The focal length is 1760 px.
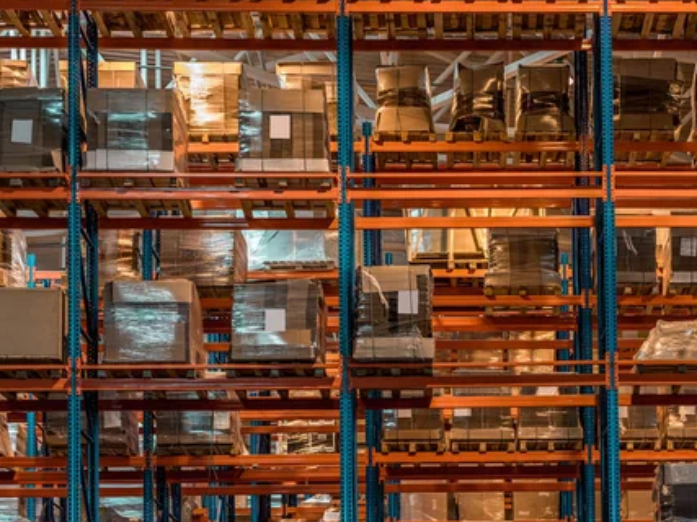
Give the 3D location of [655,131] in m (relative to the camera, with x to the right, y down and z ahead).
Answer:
(3.27, -1.38, 18.74)

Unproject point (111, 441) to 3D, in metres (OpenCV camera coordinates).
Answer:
(-2.55, 1.94, 18.98)

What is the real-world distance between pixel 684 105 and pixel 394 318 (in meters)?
6.03

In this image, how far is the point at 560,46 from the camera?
17.8m

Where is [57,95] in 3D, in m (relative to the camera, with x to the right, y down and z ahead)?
(-2.69, -1.53, 16.31)

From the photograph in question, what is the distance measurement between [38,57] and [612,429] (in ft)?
61.7

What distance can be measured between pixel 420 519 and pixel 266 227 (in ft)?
23.2

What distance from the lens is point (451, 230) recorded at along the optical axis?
2056cm

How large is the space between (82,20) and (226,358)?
26.2 feet

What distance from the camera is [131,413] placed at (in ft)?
63.0

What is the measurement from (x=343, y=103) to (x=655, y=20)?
3.22m

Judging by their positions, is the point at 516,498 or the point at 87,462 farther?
the point at 516,498

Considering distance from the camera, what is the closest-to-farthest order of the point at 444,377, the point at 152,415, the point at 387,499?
the point at 444,377
the point at 152,415
the point at 387,499

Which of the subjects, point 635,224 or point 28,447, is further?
point 28,447

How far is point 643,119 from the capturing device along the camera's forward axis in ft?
61.5

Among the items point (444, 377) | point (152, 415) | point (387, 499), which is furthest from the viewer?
point (387, 499)

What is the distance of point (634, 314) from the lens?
2088 cm

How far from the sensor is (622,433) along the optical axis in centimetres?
2046

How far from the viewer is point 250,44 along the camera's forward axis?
1724 centimetres

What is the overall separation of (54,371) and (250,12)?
3.81m

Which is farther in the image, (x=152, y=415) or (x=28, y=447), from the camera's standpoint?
(x=28, y=447)

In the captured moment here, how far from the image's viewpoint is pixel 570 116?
61.1ft

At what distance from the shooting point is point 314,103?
53.6 feet
